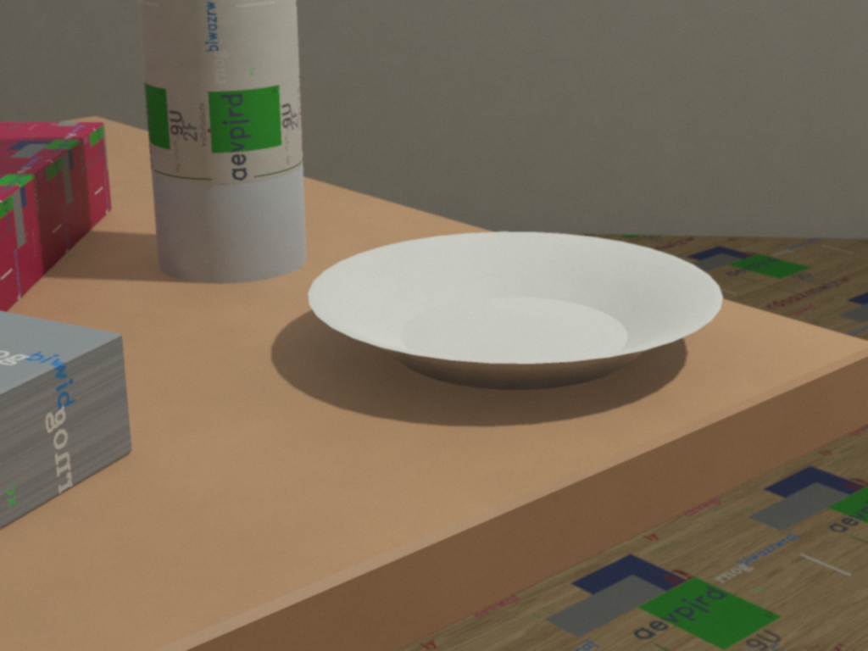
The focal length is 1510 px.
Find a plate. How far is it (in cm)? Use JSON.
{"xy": [514, 305], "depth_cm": 54.8}
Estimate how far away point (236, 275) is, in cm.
58.8
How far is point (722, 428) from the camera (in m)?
0.465
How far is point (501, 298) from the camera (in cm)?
55.5
